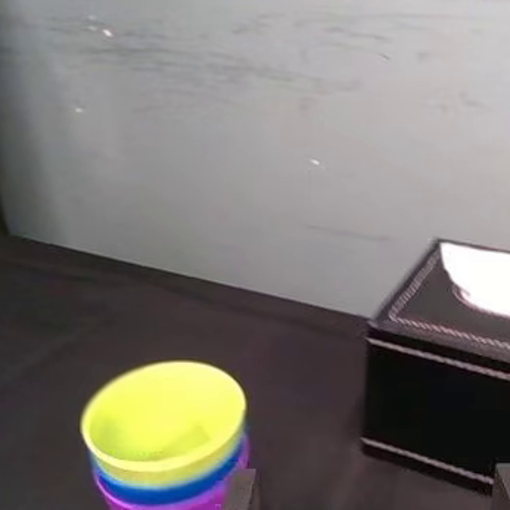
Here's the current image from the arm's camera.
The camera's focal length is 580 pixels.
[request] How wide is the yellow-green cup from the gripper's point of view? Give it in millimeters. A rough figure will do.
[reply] roughly 63 millimeters
